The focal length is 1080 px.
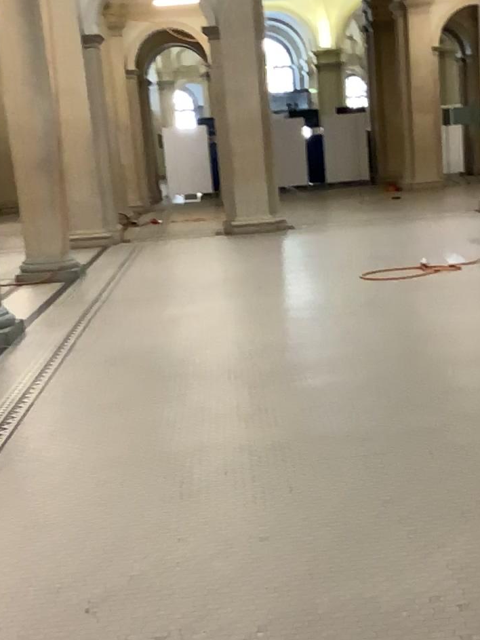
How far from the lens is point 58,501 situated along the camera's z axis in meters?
4.58

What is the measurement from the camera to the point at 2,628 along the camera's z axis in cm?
342

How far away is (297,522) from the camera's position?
13.4 feet

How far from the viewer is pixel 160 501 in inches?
176

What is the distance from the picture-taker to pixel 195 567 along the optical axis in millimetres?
3759

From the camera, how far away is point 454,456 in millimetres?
4691
